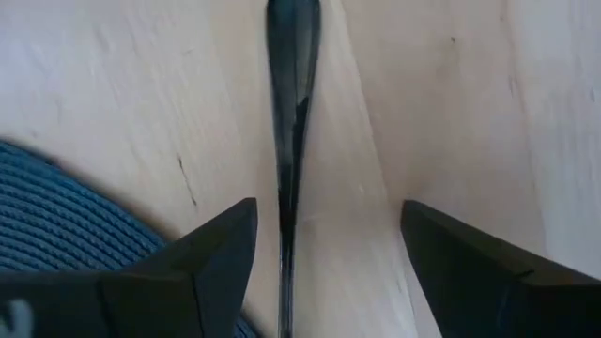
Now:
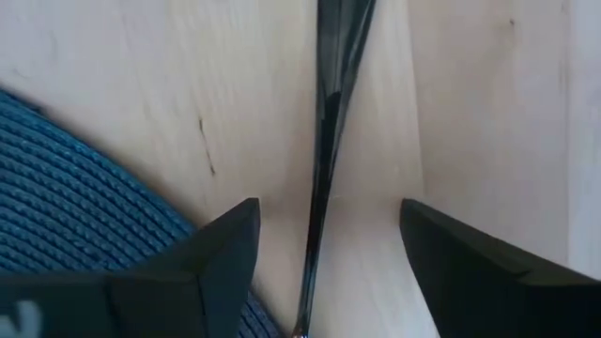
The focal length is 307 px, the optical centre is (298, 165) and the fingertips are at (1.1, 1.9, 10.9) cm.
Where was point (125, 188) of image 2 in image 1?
[122, 223]
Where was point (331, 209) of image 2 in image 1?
[303, 231]
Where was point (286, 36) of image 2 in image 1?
[244, 79]
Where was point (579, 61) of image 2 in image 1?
[530, 69]
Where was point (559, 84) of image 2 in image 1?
[510, 91]
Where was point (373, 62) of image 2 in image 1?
[325, 89]
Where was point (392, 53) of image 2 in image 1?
[342, 80]
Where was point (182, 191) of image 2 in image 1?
[170, 223]
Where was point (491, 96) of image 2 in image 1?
[443, 109]
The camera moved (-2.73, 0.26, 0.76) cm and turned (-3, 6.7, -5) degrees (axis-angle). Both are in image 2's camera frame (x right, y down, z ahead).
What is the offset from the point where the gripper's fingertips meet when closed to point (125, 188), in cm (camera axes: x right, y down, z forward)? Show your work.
In image 1: (122, 223)
Lens distortion: small
Corrected for the turn = (122, 223) rotated by (3, -6.7, 5) degrees = (68, 192)
Disparity in x = 68 - 125 = -57 px
Pixels from centre = 68 - 298 = -230 px
Depth = (focal length * move right - pixels from centre * move ahead) / disparity = (307 * (-2.73) - (-230) * 0.76) / (-57) = (-838.11 - (-174.8)) / (-57) = -663.31 / (-57) = 11.6 cm
Right of the camera = (x - centre x) * depth / focal length = (125 - 298) * 11.6 / 307 = -6.5 cm
Down from the camera = (y - centre y) * depth / focal length = (188 - 165) * 11.6 / 307 = 0.9 cm
Offset = (right, down, depth) - fingertips = (-6.5, 0.9, 11.6) - (1.1, 1.9, 10.9) = (-7.6, -1.0, 0.7) cm
Between the fingers? no
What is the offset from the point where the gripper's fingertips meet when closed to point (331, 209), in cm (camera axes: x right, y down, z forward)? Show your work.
In image 1: (303, 231)
Lens distortion: small
Corrected for the turn = (303, 231) rotated by (3, -6.7, 5) degrees = (262, 213)
Disparity in x = 262 - 331 = -69 px
Pixels from centre = 262 - 298 = -36 px
Depth = (focal length * move right - pixels from centre * move ahead) / disparity = (307 * (-2.73) - (-36) * 0.76) / (-69) = (-838.11 - (-27.36)) / (-69) = -810.75 / (-69) = 11.8 cm
Right of the camera = (x - centre x) * depth / focal length = (331 - 298) * 11.8 / 307 = 1.3 cm
Down from the camera = (y - centre y) * depth / focal length = (209 - 165) * 11.8 / 307 = 1.7 cm
Offset = (right, down, depth) - fingertips = (1.3, 1.7, 11.8) - (1.1, 1.9, 10.9) = (0.2, -0.2, 0.9) cm
Between the fingers? maybe
